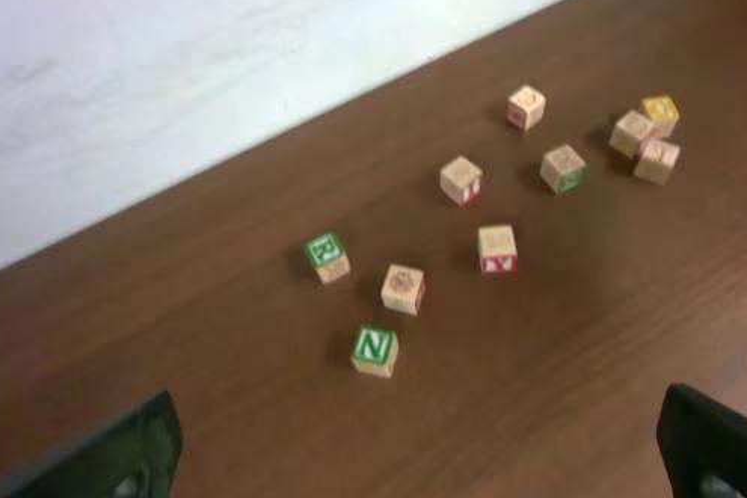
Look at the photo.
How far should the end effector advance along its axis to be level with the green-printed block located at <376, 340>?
Estimated 0.253 m.
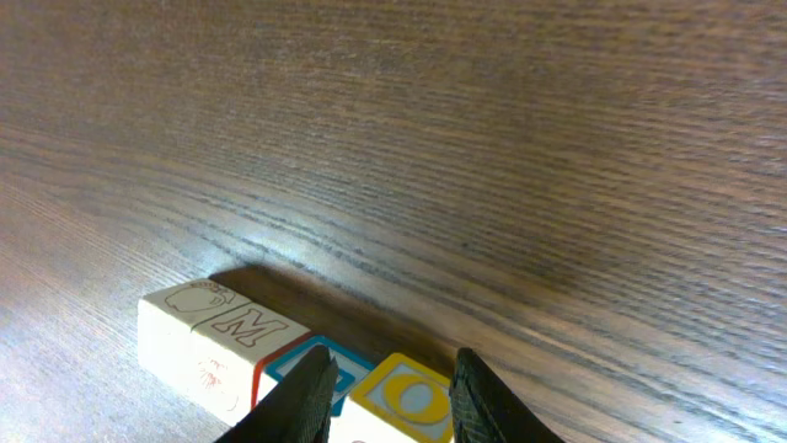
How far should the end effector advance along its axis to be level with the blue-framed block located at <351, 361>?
Estimated 0.034 m.
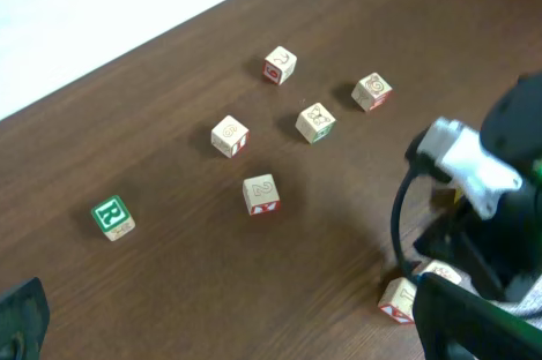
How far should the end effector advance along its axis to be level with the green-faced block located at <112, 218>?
Estimated 0.237 m.
